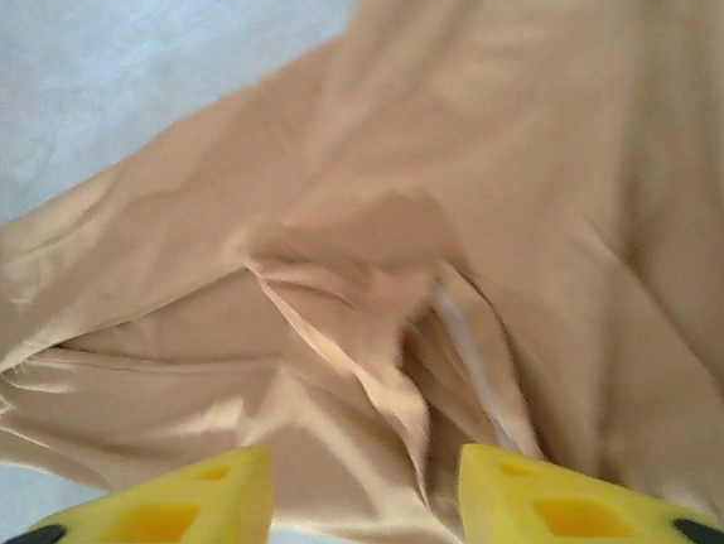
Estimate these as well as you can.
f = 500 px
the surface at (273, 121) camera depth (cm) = 25.4
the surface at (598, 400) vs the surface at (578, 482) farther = surface at (598, 400)
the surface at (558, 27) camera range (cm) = 18.1
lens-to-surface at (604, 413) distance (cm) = 16.7
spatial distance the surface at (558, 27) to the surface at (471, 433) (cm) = 14.9
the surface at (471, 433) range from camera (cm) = 17.3
